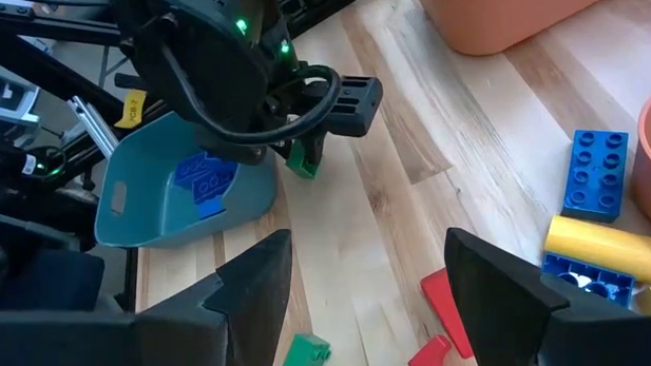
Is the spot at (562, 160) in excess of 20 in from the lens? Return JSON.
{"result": false}
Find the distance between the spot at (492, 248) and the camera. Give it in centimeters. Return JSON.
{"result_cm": 8.7}
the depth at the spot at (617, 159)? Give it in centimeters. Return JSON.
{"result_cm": 23.2}
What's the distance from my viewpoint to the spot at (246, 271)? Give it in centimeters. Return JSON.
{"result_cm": 7.7}
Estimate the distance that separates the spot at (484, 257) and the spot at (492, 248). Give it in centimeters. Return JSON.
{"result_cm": 0.9}
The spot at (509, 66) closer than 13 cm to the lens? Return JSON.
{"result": false}
